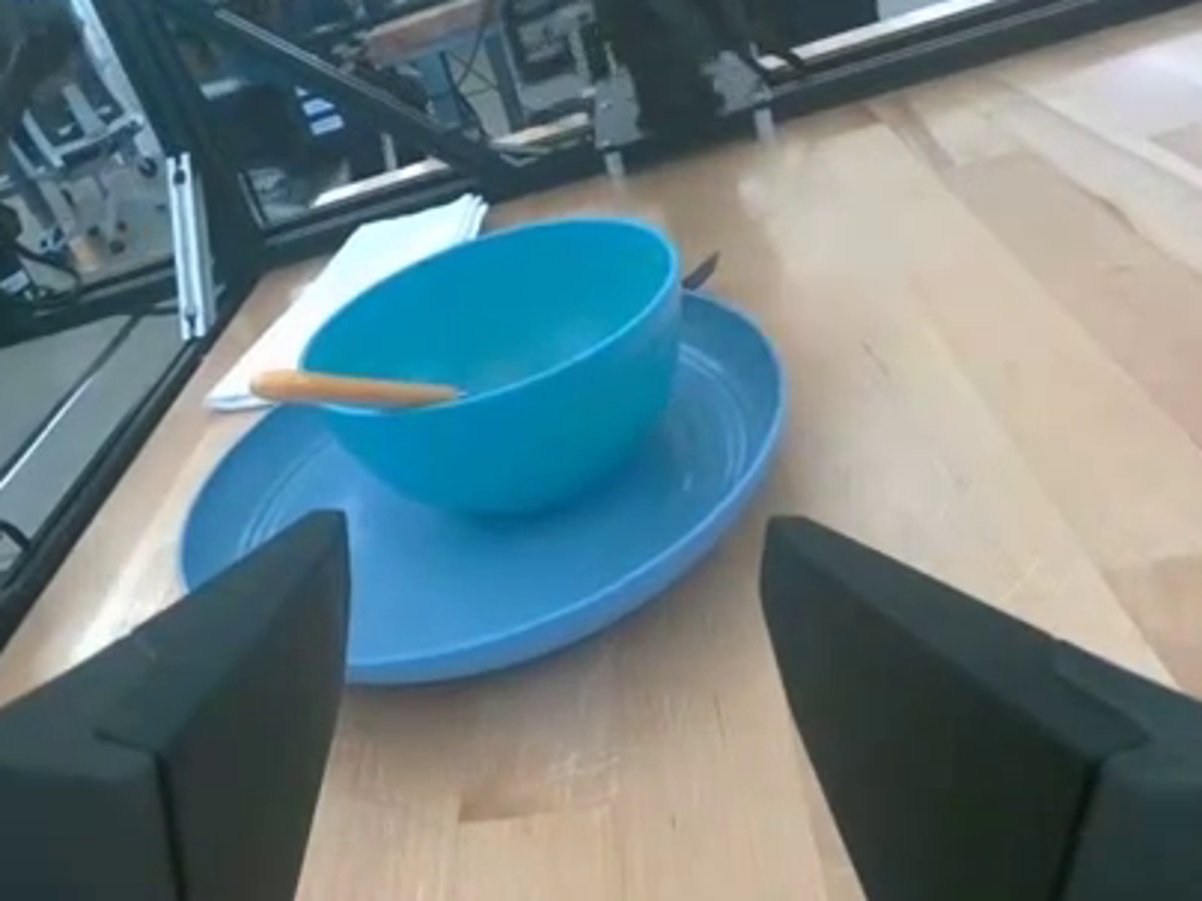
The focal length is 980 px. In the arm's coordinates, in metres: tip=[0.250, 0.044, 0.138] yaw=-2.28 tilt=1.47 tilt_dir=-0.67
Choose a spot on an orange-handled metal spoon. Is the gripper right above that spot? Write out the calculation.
Orange-handled metal spoon: at (293, 388)
Going straight down, the gripper lands: below the image
Offset right in the image ≈ -0.074 m
Offset up in the image ≈ 0.152 m
Image right, in the arm's axes = (cos(yaw), sin(yaw)) = (cos(-2.28), sin(-2.28)) = (-0.651, -0.759)
Image up, in the arm's axes = (-sin(yaw), cos(yaw)) = (0.759, -0.651)
Move = offset right × image right + offset up × image up = -0.074 × (-0.651, -0.759) + 0.152 × (0.759, -0.651) = (0.164, -0.043) m
Target = tip + move = (0.250, 0.044) + (0.164, -0.043) = (0.414, 0.001) m
Distance to move = √(0.164² + (-0.043)²) = 0.170 m
Lined up (within 0.02 m)? 0.170 ≥ 0.02, so no
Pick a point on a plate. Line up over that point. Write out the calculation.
Plate: at (480, 593)
Going straight down, the gripper lands: below the image
Offset right in the image ≈ -0.057 m
Offset up in the image ≈ 0.194 m
Image right, in the arm's axes = (cos(yaw), sin(yaw)) = (cos(-2.28), sin(-2.28)) = (-0.651, -0.759)
Image up, in the arm's axes = (-sin(yaw), cos(yaw)) = (0.759, -0.651)
Move = offset right × image right + offset up × image up = -0.057 × (-0.651, -0.759) + 0.194 × (0.759, -0.651) = (0.184, -0.083) m
Target = tip + move = (0.250, 0.044) + (0.184, -0.083) = (0.434, -0.039) m
Distance to move = √(0.184² + (-0.083)²) = 0.202 m
Lined up already (within 0.02 m)? 0.202 ≥ 0.02, so no
